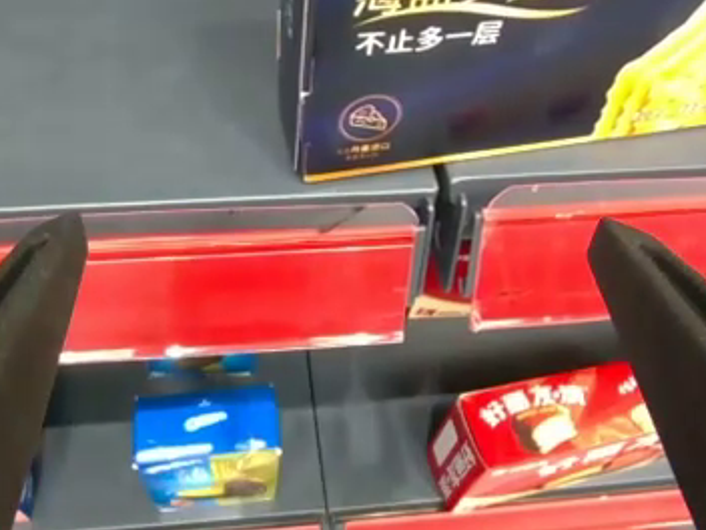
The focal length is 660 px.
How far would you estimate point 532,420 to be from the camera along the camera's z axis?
1.553 ft

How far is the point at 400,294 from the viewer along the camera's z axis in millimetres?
202

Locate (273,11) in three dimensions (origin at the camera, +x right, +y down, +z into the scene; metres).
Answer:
(-0.029, -0.091, 0.231)

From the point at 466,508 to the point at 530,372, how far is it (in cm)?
14.3

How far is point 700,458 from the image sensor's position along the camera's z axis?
0.10 meters

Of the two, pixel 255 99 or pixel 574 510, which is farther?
pixel 574 510

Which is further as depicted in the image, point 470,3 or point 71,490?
point 71,490

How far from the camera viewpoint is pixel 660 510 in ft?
1.91

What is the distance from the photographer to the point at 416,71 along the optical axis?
16.7cm

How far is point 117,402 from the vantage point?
544mm

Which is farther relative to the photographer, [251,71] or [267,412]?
[267,412]

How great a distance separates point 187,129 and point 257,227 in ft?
0.13

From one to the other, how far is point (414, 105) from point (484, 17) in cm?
2.9

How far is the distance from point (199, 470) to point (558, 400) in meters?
0.26

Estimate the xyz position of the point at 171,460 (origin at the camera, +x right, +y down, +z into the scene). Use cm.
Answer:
(-11.9, 12.8, 42.1)

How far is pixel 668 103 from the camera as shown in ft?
0.67

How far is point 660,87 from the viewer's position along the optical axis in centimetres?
19.6
